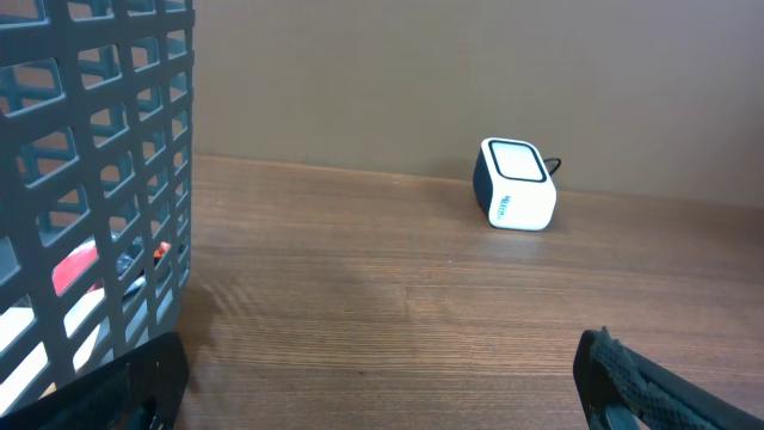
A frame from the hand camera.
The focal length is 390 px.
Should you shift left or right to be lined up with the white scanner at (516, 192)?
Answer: right
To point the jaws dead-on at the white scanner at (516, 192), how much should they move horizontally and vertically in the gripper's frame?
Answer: 6.8 in to the right and 4.7 in down
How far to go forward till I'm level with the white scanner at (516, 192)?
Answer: 15.4 in
